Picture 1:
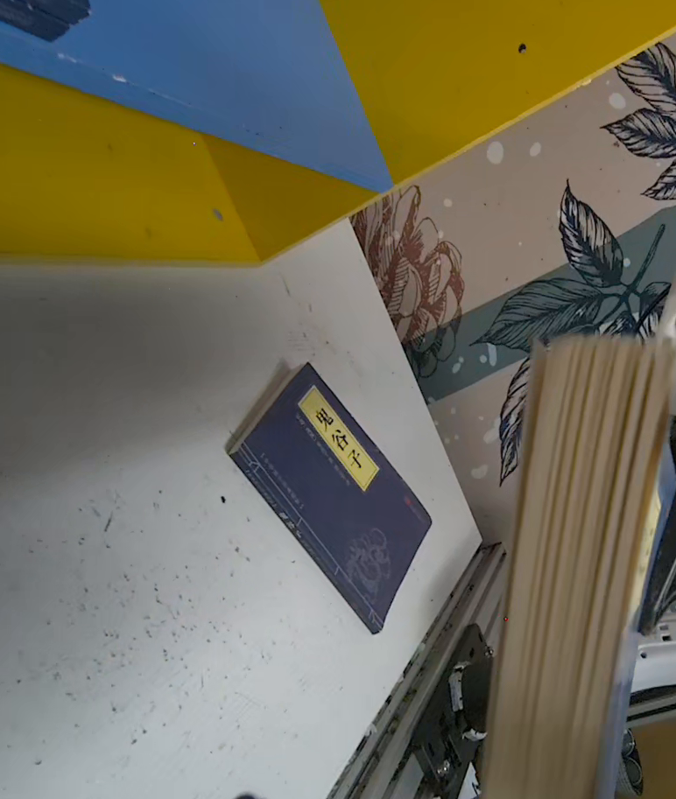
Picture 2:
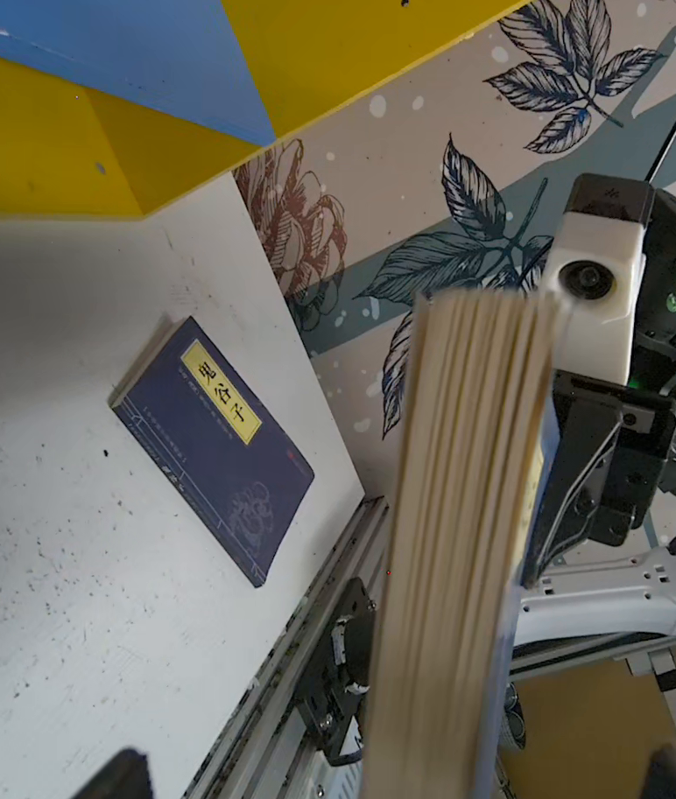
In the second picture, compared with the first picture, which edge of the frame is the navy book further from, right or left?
right

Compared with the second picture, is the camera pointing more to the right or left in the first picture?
left

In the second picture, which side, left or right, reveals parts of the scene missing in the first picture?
right

